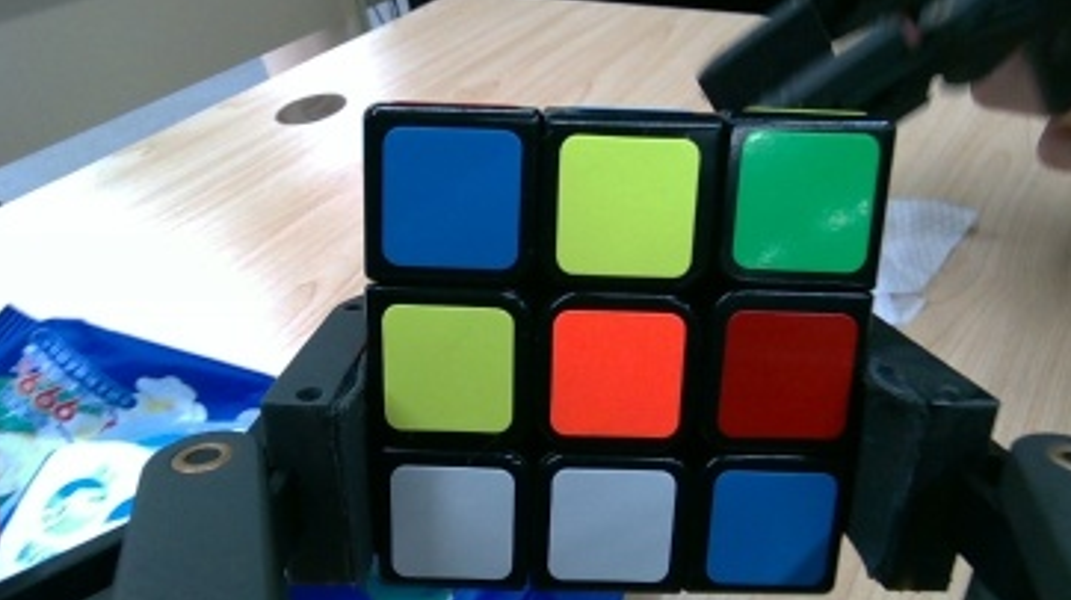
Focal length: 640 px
the cube camera distance: 3.2 inches
the cube measured width: 2.4 inches
